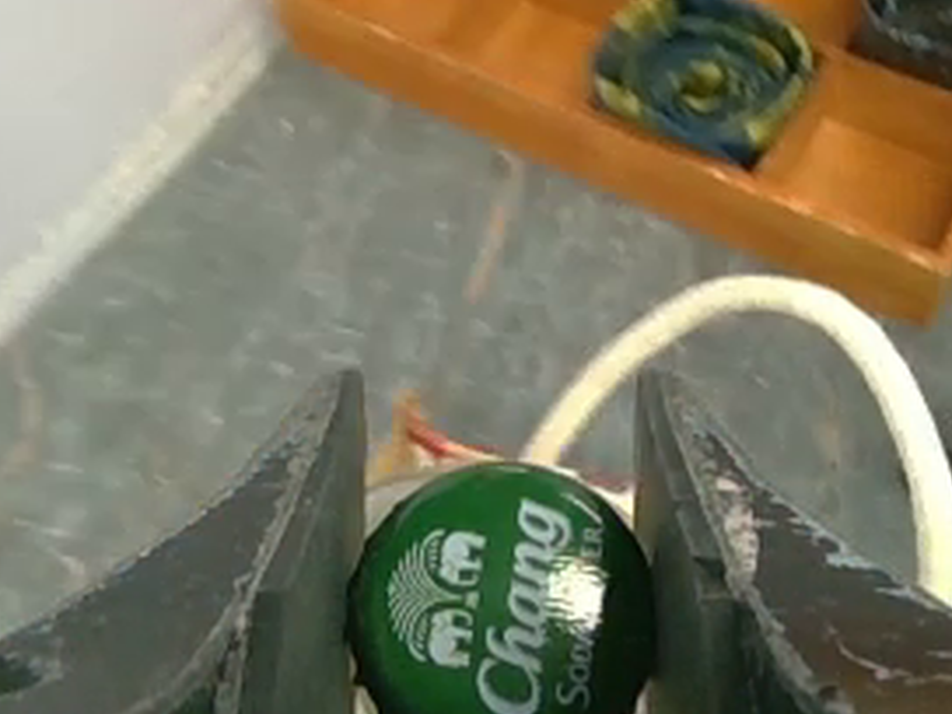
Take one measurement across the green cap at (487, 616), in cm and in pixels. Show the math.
Physical span ≈ 1.8 cm
Opposite edges: (351, 616), (652, 616)
Span in the image = 652 - 351 = 301 px
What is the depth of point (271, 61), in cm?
70.2
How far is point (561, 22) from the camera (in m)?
0.696
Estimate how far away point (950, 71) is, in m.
0.594
